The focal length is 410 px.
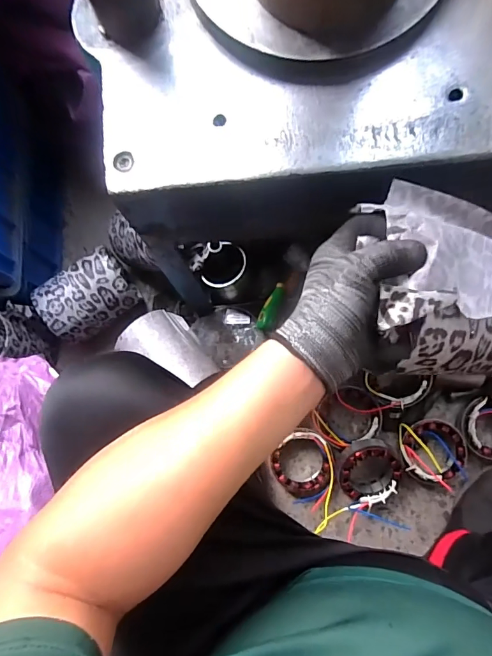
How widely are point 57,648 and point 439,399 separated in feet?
2.462

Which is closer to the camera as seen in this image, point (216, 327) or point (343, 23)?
point (343, 23)

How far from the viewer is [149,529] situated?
0.259 m

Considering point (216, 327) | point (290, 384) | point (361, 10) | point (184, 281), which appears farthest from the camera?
point (216, 327)

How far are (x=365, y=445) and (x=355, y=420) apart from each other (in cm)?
7.0

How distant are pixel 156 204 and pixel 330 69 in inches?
8.44

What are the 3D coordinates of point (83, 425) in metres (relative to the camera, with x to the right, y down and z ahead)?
(-0.133, 0.084, 0.333)

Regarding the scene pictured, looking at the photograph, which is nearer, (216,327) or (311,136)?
(311,136)

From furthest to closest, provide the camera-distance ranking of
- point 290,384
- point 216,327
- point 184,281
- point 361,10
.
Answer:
point 216,327, point 184,281, point 361,10, point 290,384

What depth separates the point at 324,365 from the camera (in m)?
0.316

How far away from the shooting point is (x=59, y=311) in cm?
75.2

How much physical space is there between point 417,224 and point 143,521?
303mm

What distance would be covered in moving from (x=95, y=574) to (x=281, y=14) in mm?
488

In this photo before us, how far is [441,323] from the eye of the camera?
32.7 centimetres

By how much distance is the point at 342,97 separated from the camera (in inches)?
17.02

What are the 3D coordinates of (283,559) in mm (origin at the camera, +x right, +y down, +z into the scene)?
(40, 246, 400)

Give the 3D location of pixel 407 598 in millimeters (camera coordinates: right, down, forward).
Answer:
(132, 223, 306)

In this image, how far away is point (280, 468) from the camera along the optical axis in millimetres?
734

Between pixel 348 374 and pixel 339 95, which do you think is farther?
pixel 339 95

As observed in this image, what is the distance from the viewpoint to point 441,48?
0.436 m

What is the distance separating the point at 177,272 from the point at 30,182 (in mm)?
437

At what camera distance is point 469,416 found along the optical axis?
2.397ft

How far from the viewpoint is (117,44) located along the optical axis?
461 mm
